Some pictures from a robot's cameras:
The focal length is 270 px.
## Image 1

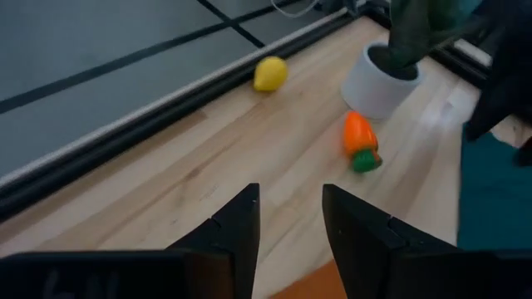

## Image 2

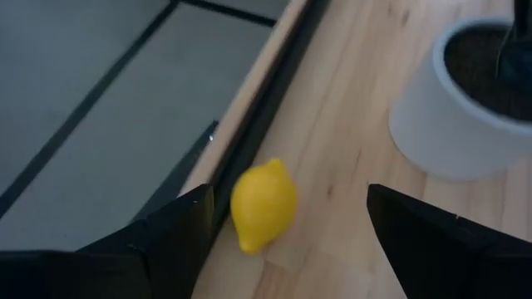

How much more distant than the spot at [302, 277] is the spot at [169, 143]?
Roughly 100.9 cm farther from the camera.
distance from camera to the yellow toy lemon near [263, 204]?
Its depth is about 17.0 cm.
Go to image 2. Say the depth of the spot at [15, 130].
Roughly 123.1 cm.
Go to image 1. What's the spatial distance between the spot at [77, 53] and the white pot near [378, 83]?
Roughly 166.8 cm in a straight line.
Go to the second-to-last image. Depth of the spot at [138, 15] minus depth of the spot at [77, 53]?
The gap is 31.7 cm.
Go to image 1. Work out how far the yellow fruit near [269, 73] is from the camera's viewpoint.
About 36.8 cm.
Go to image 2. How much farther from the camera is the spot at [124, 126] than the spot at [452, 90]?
I'd say 107.5 cm.
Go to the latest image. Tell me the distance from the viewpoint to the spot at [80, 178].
I'd estimate 112.0 cm.
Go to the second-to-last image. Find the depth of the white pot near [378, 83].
It's 36.7 cm away.
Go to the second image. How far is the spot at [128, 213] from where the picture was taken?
The camera is 105.3 cm from the spot at [128, 213].
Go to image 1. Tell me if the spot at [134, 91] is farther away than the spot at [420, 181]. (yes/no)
yes
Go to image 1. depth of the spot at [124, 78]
Roughly 142.7 cm from the viewpoint.
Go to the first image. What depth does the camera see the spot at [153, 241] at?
Close to 24.3 cm.
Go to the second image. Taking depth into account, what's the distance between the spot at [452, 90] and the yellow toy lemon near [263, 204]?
Around 13.1 cm.
